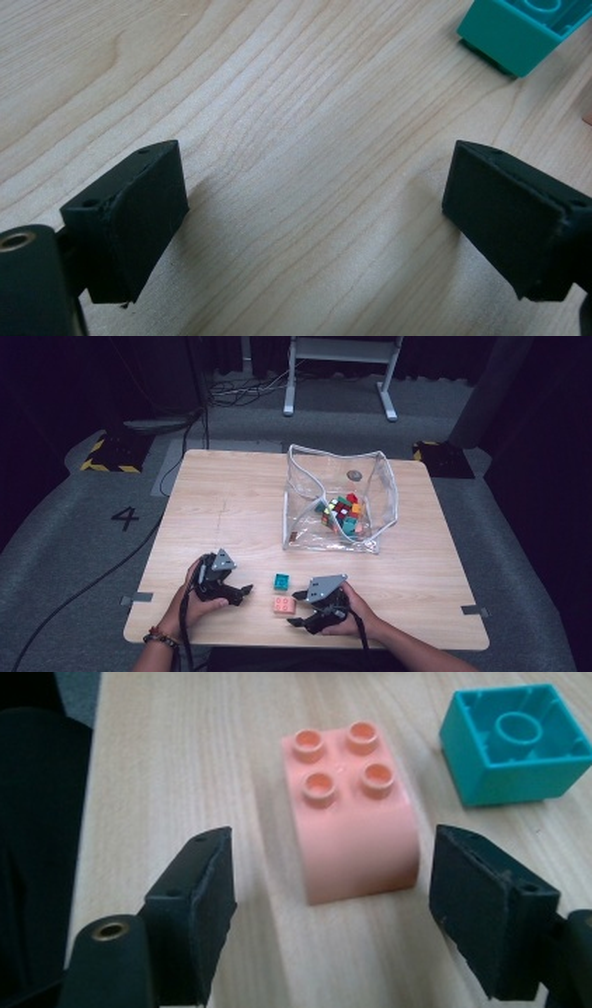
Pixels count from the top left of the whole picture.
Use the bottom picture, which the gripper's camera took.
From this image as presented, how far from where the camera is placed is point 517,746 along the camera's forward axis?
0.105 m

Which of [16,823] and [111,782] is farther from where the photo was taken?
[16,823]

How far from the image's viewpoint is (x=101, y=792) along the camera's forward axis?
0.131 meters

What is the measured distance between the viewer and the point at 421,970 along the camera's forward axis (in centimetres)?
9.9

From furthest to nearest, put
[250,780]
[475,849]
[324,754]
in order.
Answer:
[250,780]
[324,754]
[475,849]

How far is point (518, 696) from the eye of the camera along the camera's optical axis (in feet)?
0.374

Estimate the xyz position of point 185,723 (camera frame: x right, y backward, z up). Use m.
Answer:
(-0.043, -0.146, 0.046)

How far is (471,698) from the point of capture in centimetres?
11.4

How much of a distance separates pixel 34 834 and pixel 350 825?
141 mm

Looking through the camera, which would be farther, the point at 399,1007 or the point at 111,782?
the point at 111,782

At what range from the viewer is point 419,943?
10.2 centimetres

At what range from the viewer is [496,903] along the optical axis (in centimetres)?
6.7

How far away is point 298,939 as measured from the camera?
104 mm

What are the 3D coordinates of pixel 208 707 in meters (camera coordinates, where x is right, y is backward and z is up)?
(-0.035, -0.149, 0.053)

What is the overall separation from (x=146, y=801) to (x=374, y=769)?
78 mm

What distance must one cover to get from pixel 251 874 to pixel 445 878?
0.182 feet

